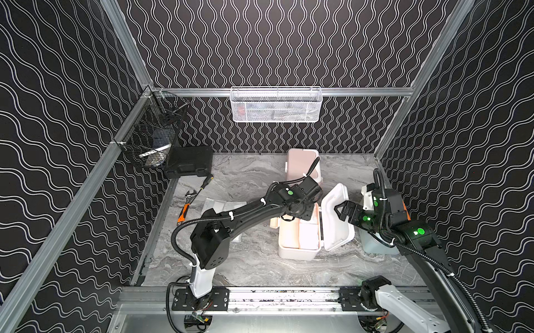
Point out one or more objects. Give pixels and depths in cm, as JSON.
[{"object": "black plastic tool case", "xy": [186, 162], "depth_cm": 112.5}]
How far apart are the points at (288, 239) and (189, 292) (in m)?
0.361
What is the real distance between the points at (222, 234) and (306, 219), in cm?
37.2
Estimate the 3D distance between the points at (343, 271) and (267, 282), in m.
0.305
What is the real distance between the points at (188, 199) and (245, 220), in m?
0.623
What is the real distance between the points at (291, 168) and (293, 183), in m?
0.330
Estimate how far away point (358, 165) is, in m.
1.185
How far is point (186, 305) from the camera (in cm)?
74.3
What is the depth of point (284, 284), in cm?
79.8
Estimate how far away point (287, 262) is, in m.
0.841
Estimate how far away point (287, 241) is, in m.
0.748
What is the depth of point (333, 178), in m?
1.111
